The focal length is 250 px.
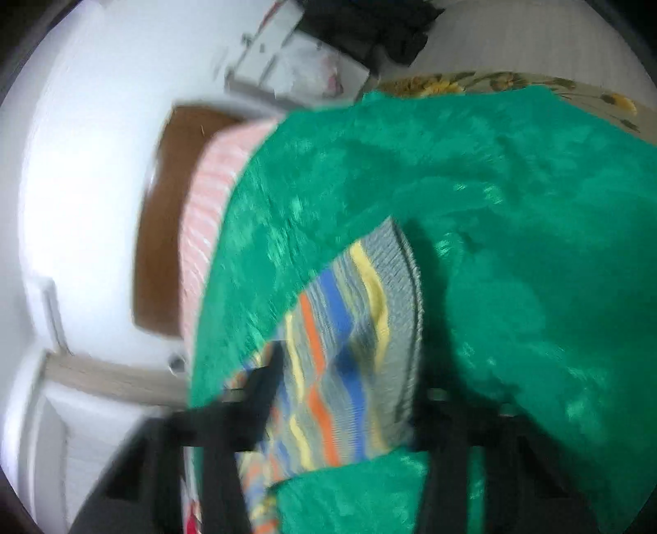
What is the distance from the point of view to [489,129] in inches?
4.78

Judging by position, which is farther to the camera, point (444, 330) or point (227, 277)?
point (227, 277)

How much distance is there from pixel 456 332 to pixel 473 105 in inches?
6.65

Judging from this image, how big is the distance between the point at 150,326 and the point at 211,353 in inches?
66.96

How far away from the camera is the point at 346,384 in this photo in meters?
0.125

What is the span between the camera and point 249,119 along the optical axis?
4.759 feet

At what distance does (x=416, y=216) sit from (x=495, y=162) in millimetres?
61

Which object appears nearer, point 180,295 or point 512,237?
point 512,237

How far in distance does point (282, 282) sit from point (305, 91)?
1282 mm

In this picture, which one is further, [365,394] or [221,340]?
[221,340]

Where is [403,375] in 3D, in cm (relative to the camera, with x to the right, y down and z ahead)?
(2.9, 4.0, 9.7)

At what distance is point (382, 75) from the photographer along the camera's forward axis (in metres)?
1.154

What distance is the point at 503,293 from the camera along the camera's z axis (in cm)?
8.8

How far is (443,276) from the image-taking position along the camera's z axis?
115mm

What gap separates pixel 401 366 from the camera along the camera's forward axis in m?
0.100

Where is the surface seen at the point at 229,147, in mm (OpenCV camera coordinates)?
(-551, -699, 1130)

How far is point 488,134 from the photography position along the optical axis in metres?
0.121
